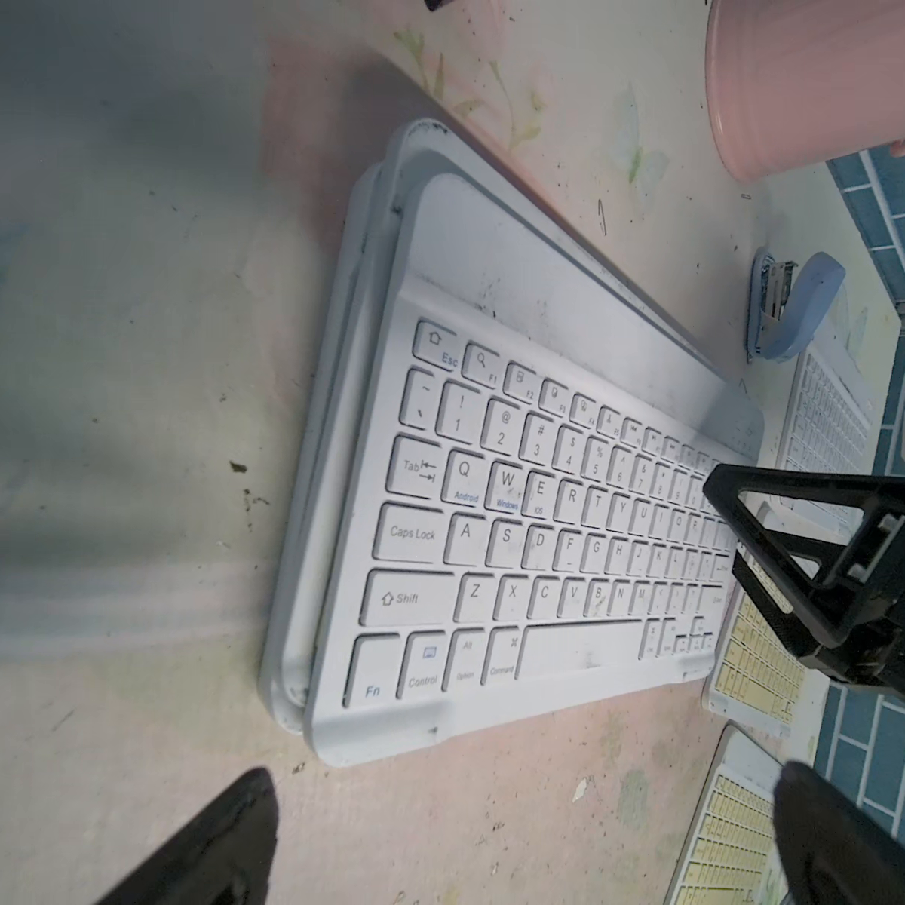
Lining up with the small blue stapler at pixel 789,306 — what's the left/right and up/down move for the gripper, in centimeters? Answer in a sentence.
Correction is 15.5 cm to the right and 4.0 cm up.

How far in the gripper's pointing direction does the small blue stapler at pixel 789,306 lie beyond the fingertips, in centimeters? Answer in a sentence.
That'd be 24.7 cm.

